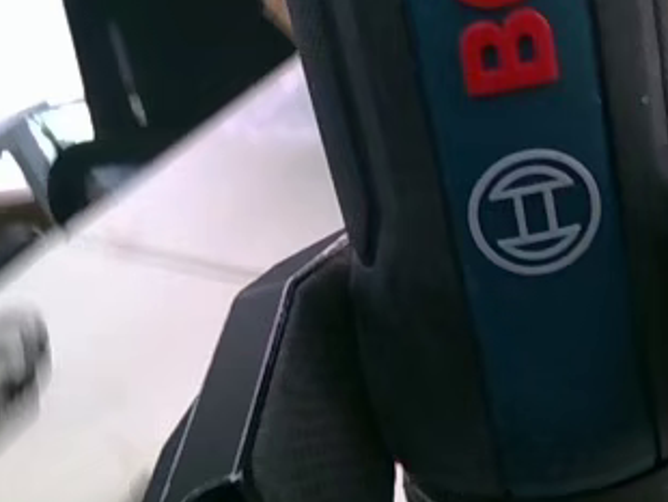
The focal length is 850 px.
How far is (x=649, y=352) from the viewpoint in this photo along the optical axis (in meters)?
0.072

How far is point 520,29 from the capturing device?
62 millimetres

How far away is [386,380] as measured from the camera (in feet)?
0.263

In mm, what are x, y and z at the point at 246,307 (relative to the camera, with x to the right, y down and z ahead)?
(-8, 5, 83)

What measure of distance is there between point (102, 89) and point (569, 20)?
1201mm

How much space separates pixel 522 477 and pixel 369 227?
0.027m

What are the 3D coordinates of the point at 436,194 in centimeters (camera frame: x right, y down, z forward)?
(0.9, -0.5, 6.9)

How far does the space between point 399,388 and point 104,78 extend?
1.180 meters

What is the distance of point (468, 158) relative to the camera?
0.067m

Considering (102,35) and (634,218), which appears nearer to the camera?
(634,218)

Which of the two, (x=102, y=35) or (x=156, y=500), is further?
(x=102, y=35)

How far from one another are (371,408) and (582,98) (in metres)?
0.037

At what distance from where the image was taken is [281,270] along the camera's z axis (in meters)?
0.087

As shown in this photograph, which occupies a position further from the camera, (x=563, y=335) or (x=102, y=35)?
(x=102, y=35)

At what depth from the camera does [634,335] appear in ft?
0.235

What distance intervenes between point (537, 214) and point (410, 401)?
0.023 meters

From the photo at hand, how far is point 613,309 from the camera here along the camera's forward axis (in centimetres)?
7.1

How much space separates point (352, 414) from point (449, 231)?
2.1cm

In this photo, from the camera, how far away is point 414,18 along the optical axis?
0.064 meters

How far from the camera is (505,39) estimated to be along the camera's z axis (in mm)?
63

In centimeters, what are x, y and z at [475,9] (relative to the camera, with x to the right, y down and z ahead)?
(1.1, -1.9, 6.3)
